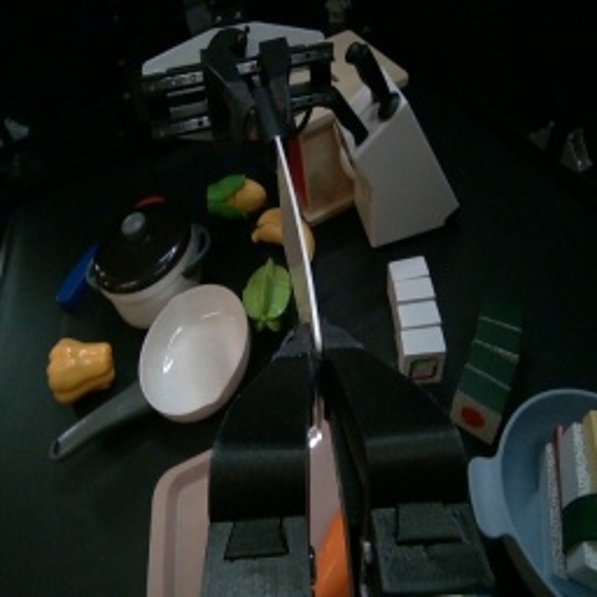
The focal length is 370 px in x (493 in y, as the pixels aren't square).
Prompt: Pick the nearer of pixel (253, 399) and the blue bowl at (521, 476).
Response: Pixel (253, 399).

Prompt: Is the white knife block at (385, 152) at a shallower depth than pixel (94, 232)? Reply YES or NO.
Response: YES.

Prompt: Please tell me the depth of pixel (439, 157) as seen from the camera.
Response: 0.564 meters.

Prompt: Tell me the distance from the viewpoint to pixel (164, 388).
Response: 0.367 meters.

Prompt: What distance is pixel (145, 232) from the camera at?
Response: 0.417 meters.

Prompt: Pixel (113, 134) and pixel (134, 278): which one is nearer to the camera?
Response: Pixel (134, 278).

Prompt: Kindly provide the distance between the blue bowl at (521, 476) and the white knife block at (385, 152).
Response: 0.268 meters.

